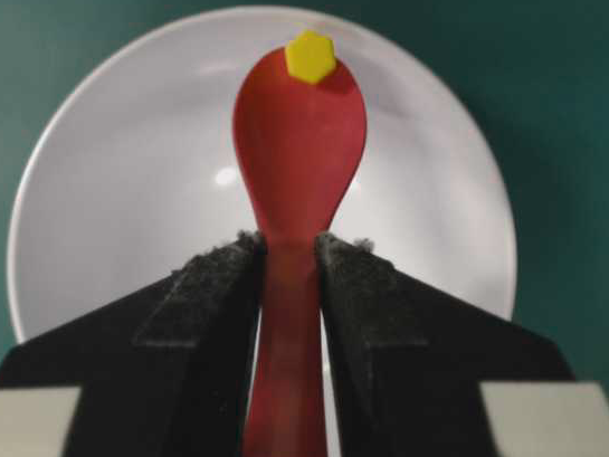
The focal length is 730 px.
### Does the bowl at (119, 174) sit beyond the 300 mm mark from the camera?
no

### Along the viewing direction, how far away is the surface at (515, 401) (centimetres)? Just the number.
7.6

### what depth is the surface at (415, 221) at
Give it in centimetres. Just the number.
25.4

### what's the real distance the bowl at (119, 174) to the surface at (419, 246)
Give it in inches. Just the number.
4.3

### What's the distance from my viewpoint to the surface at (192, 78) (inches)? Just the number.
9.8

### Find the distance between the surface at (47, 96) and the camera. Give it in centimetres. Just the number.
29.2

